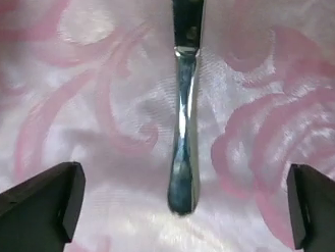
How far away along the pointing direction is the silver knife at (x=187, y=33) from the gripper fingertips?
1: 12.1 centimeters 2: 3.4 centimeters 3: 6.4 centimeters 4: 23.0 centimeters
3: 6.4 centimeters
